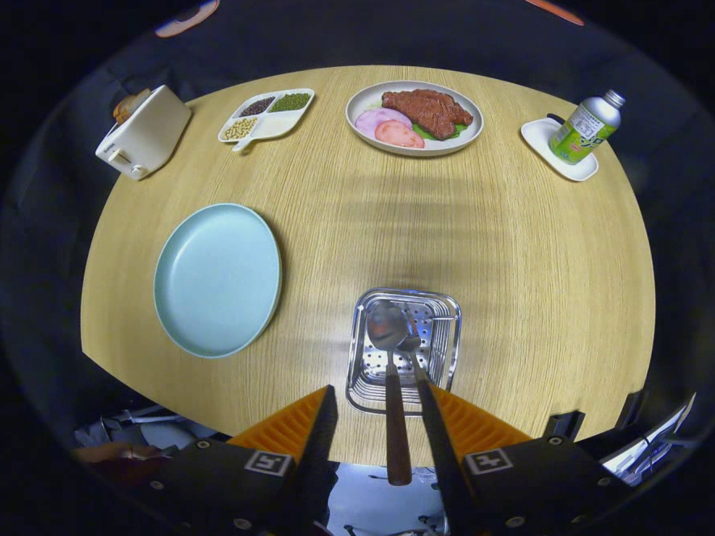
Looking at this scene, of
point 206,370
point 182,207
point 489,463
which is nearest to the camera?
point 489,463

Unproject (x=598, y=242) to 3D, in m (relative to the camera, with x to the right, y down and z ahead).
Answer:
(0.344, -0.051, 0.262)

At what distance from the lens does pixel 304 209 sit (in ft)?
1.036

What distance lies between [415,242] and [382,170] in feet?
0.399

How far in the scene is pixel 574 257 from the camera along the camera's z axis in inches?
10.26

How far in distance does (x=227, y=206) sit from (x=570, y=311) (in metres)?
0.452

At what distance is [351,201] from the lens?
0.311m

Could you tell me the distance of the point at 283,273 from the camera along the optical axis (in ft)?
0.970

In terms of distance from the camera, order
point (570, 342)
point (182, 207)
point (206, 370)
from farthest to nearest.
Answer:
1. point (182, 207)
2. point (206, 370)
3. point (570, 342)

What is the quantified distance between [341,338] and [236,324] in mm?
126

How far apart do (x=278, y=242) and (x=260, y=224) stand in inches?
1.30

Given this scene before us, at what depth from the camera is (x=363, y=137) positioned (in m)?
0.316

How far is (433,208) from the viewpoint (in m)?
0.297

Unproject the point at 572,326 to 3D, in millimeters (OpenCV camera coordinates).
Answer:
(261, 78, 236)

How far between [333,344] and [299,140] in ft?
1.089

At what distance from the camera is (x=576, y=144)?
23.2 centimetres

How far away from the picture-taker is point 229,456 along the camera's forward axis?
0.059 metres

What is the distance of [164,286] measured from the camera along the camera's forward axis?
296mm

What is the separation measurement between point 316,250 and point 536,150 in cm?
36.3

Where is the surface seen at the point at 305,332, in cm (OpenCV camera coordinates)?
(-5.7, 8.0, 27.4)

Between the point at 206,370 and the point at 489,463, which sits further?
the point at 206,370

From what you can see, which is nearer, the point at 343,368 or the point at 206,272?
the point at 343,368

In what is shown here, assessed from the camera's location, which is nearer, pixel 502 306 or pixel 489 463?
pixel 489 463
